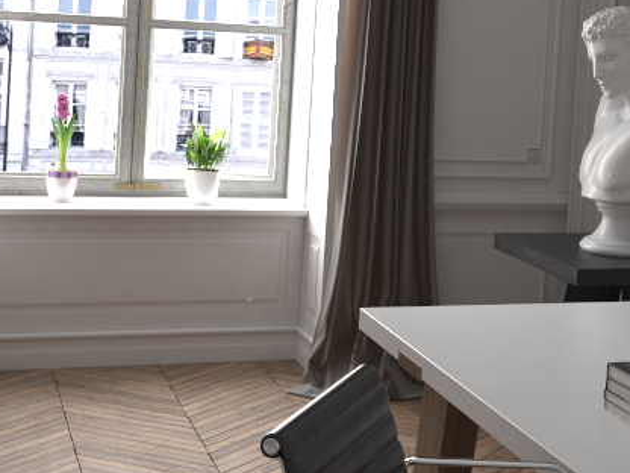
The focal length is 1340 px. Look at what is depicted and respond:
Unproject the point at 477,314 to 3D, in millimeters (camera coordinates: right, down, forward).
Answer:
(460, 221, 3812)

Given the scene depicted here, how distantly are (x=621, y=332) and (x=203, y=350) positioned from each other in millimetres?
2834

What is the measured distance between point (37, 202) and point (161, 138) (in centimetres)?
322

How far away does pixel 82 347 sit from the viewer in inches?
237

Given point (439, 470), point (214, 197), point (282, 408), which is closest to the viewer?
point (439, 470)

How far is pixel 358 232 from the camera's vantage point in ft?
18.9

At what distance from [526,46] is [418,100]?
1.96 feet

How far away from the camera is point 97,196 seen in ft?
20.5

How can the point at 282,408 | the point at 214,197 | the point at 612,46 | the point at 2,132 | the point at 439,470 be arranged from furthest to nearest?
1. the point at 2,132
2. the point at 214,197
3. the point at 282,408
4. the point at 612,46
5. the point at 439,470

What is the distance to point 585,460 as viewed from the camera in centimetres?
258

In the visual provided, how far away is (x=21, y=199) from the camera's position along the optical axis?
605 cm

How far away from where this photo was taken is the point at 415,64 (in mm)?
5668

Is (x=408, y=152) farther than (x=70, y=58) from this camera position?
No

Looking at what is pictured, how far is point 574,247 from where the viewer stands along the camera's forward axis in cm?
502

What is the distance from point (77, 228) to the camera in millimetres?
5932

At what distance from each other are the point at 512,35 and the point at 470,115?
0.41 m

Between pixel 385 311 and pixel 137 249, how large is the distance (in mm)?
2408

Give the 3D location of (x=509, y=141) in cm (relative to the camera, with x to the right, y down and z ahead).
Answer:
(88, -42, 600)

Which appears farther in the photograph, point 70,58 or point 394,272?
point 70,58

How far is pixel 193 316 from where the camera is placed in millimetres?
6124

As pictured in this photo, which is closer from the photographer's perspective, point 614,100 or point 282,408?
point 614,100

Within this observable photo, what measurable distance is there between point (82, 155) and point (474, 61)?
12.8ft

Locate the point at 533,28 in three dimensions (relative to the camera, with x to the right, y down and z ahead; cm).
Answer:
(98, -94, 594)
